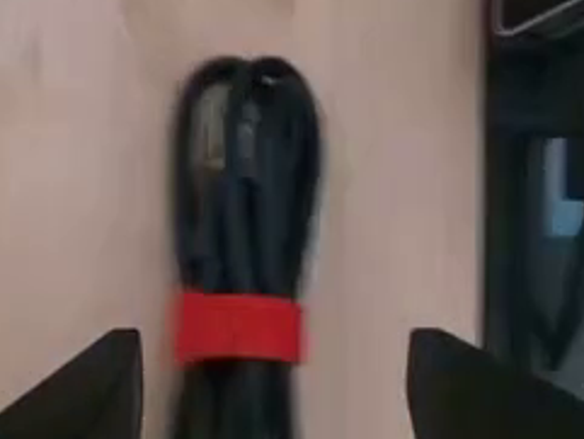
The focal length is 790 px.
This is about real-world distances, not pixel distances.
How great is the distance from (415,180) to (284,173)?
46 millimetres

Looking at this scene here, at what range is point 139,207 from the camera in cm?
18.7

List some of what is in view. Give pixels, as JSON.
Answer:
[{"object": "red tie", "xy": [241, 335]}]

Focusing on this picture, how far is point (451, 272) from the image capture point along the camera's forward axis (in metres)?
0.213

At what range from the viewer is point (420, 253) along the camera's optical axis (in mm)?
211

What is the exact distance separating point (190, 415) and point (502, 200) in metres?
0.106

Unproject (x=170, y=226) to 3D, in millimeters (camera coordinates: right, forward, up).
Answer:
(-30, 188, -2)

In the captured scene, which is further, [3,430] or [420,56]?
[420,56]

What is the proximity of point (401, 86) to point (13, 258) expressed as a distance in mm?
111

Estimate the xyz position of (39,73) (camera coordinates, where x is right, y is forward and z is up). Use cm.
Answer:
(-6.1, 18.4, 3.5)

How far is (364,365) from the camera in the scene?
0.200m

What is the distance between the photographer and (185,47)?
0.648 feet

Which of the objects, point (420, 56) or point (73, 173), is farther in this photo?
point (420, 56)

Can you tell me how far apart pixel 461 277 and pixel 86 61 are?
0.112m

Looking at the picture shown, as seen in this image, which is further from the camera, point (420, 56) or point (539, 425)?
point (420, 56)

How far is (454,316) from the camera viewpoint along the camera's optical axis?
8.31 inches

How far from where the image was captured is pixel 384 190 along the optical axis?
21.0cm

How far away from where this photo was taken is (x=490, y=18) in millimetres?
225
